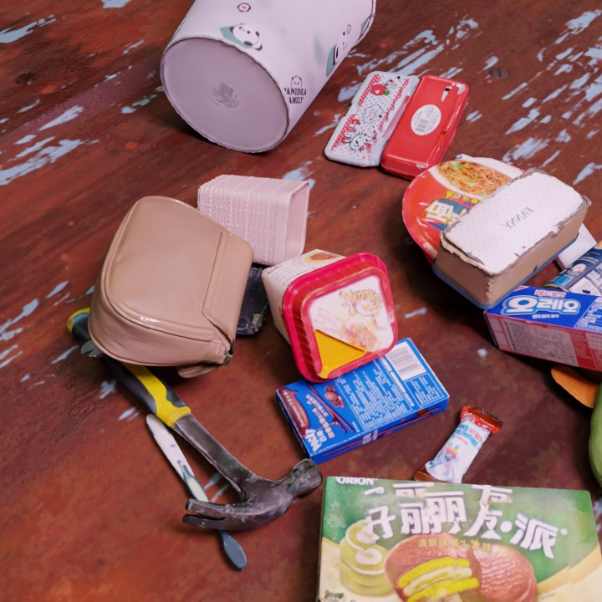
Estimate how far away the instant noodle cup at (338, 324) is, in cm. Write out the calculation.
Opposite edges: (312, 249), (360, 366)
Real size across the view ≈ 13.1 cm
Apparent size = √((360 - 312)² + (366 - 249)²) = 126 px
Focal length ≈ 770 px
Depth = focal length × real size / apparent size = 770 × 13.1 / 126 = 80.1 cm
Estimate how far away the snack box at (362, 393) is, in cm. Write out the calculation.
Opposite edges: (293, 428), (432, 369)
Real size across the view ≈ 15.4 cm
Apparent size = √((432 - 293)² + (428 - 369)²) = 151 px
Depth = focal length × real size / apparent size = 770 × 15.4 / 151 = 78.5 cm
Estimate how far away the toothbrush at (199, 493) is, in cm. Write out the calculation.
Opposite edges: (149, 414), (244, 568)
Real size across the view ≈ 17.2 cm
Apparent size = √((244 - 149)² + (568 - 414)²) = 181 px
Depth = focal length × real size / apparent size = 770 × 17.2 / 181 = 73.2 cm
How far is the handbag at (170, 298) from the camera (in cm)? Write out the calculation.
Opposite edges: (185, 203), (144, 366)
Real size across the view ≈ 17.2 cm
Apparent size = √((185 - 144)² + (366 - 203)²) = 168 px
Depth = focal length × real size / apparent size = 770 × 17.2 / 168 = 78.8 cm
